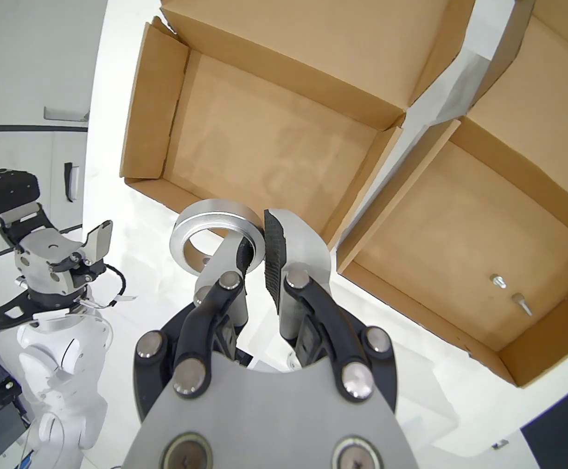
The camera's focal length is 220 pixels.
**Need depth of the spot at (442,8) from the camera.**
About 20 cm.

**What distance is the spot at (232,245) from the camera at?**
About 11 cm.

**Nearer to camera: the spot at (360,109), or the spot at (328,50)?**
The spot at (328,50).

